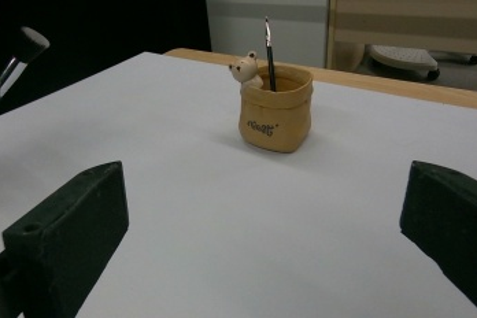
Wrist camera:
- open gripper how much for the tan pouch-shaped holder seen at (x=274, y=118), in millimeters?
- 72 millimeters.
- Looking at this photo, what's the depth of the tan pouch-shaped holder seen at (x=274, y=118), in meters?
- 0.310 meters.
